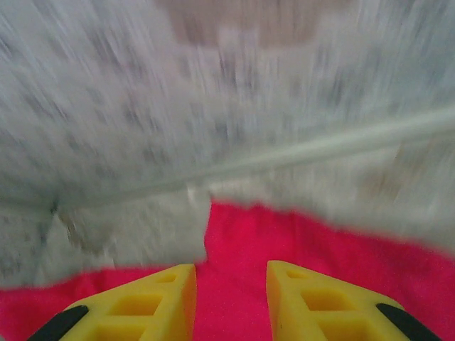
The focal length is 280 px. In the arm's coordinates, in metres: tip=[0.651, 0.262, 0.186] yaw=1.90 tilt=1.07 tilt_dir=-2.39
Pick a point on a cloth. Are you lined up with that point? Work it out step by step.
Cloth: at (409, 273)
Where the gripper would land if lowered straight down: (358, 294)
Error right in the picture ≈ 0.036 m
Error up in the picture ≈ 0.011 m
Picture right, in the arm's axes = (cos(yaw), sin(yaw)) = (cos(1.90), sin(1.90)) = (-0.323, 0.946)
Picture up, in the arm's axes = (-sin(yaw), cos(yaw)) = (-0.946, -0.323)
Move = error right * picture right + error up * picture up = 0.036 * (-0.323, 0.946) + 0.011 * (-0.946, -0.323) = (-0.022, 0.031) m
New position = tip + move = (0.651, 0.262) + (-0.022, 0.031) = (0.629, 0.293) m
Distance to move = sqrt((-0.022)^2 + 0.031^2) = 0.038 m
Lined up (within 0.02 m)? 0.038 >= 0.02, so no
